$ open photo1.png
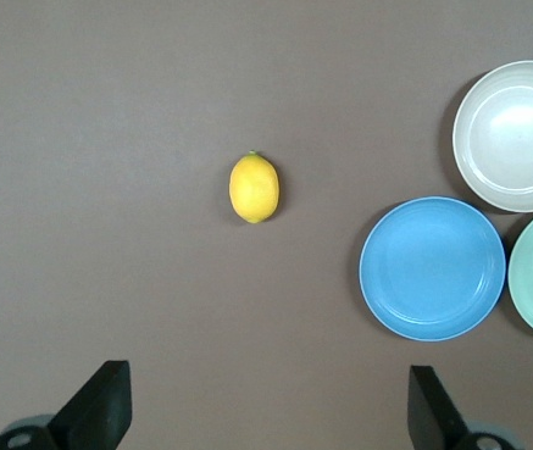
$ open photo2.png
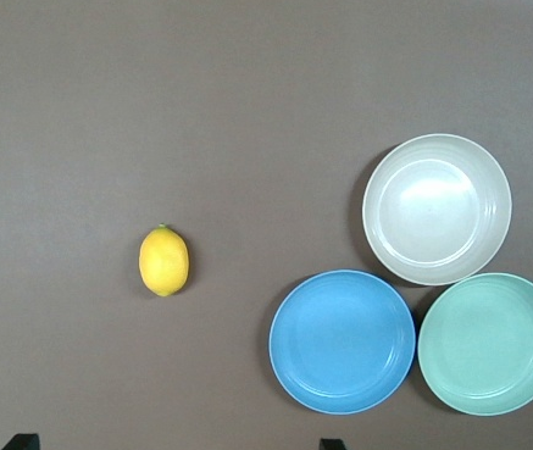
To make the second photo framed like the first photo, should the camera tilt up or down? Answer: down
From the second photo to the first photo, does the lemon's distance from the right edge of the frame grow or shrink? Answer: shrink
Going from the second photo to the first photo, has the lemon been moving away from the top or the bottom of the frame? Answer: the bottom
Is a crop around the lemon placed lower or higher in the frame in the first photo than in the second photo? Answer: higher
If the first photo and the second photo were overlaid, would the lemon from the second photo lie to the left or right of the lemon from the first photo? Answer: left
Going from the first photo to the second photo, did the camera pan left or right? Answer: right
